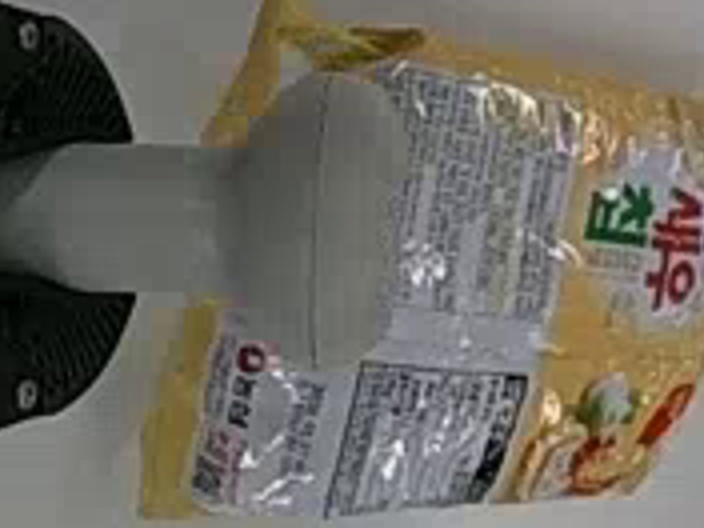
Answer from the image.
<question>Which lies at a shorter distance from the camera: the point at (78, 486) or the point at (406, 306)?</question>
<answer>The point at (406, 306)</answer>
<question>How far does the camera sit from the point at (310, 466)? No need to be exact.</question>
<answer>29 cm</answer>
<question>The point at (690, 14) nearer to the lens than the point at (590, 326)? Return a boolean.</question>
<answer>False</answer>
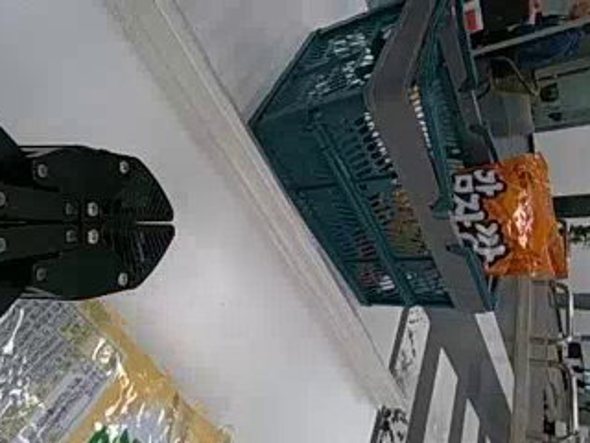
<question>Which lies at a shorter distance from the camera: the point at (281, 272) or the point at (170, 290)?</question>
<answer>The point at (170, 290)</answer>
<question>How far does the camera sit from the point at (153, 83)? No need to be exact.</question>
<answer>29 cm</answer>
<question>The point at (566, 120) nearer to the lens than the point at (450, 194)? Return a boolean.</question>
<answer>False</answer>
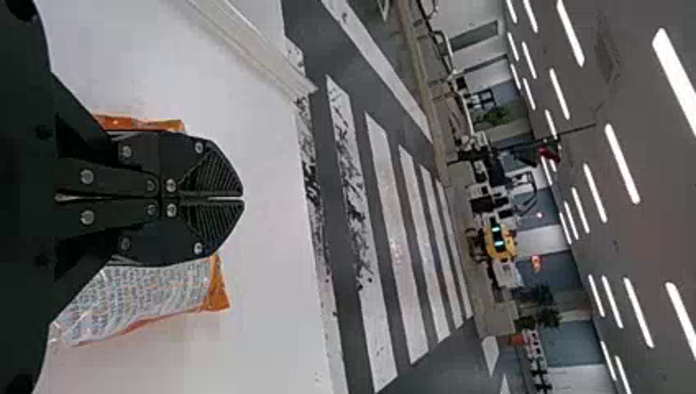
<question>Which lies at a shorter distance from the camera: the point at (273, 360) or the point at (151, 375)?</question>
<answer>The point at (151, 375)</answer>
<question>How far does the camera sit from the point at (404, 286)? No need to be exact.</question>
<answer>312 cm</answer>
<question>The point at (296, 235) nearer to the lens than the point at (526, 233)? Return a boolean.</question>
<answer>True</answer>
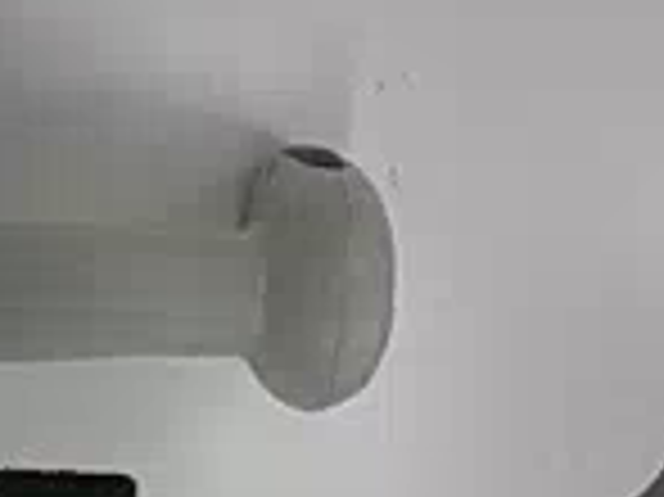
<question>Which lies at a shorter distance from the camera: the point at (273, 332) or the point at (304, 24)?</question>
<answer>The point at (273, 332)</answer>
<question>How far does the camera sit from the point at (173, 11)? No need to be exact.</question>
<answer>28 cm</answer>
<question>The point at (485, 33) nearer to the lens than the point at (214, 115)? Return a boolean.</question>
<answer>False</answer>
